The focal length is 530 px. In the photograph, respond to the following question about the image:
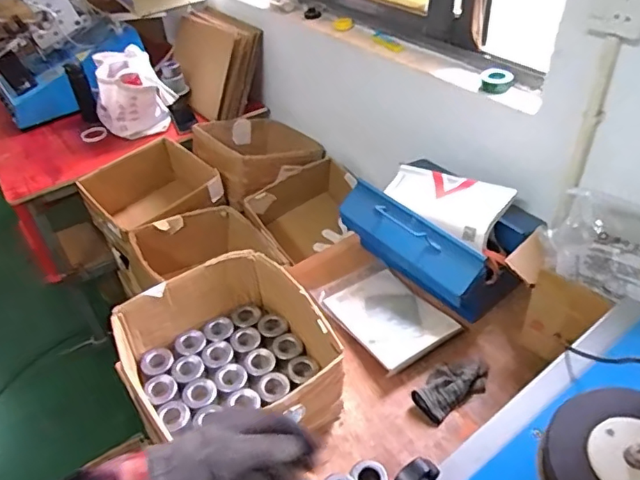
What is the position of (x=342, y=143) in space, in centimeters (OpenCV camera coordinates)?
(7.7, -33.1, 182.9)

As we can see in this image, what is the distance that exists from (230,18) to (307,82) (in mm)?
337

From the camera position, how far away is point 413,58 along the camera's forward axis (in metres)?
1.265

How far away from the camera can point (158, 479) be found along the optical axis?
40.0 cm

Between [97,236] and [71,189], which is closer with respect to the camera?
[71,189]

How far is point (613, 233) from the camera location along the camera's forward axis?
0.893m

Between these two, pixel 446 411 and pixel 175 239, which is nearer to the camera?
pixel 446 411

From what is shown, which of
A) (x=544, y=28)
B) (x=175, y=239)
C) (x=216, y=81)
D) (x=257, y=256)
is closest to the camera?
(x=257, y=256)

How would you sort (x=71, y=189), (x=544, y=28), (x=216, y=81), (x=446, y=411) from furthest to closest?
(x=216, y=81) > (x=71, y=189) > (x=544, y=28) > (x=446, y=411)

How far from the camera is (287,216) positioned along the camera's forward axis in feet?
5.302

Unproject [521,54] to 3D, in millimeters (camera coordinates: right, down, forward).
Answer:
(469, -433, 1262)

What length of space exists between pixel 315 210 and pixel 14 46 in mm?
1168

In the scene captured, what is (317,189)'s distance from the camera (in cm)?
159.8

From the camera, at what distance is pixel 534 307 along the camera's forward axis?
0.991 m

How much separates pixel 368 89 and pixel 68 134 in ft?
3.290

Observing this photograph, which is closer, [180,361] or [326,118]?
[180,361]

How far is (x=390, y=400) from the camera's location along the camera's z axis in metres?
0.988

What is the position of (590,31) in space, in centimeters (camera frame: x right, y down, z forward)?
(43.1, -33.3, 86.6)

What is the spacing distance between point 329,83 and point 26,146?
3.189 feet

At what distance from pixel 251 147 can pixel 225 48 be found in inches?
12.85

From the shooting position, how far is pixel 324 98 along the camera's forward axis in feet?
5.799

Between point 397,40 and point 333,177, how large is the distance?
1.449 feet

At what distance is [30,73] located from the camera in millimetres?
1841
